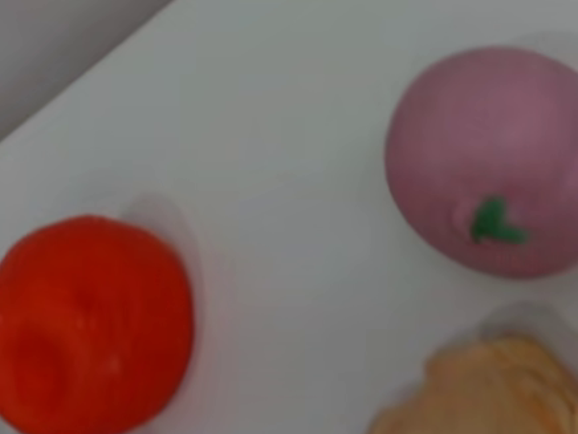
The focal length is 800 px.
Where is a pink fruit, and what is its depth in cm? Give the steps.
Pixel: (509, 161)
Edge pixels: (452, 258), (567, 66)
Size in the image = √((567 − 452)² + (258 − 66)²) = 224 px
True size ≈ 6.2 cm
Depth = focal length × true size / size in the image = 800 × 6.2 / 224 = 22.1 cm
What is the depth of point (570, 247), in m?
0.21
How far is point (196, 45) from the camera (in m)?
0.36
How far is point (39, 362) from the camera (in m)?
0.30
